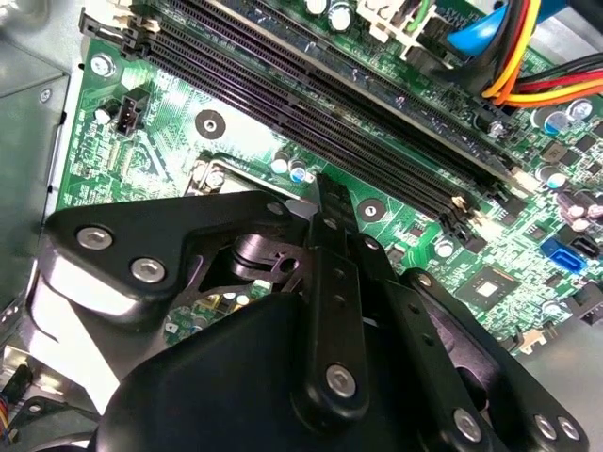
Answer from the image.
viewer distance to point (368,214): 6.5 inches
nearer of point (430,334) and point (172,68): point (430,334)
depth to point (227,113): 5.7 inches
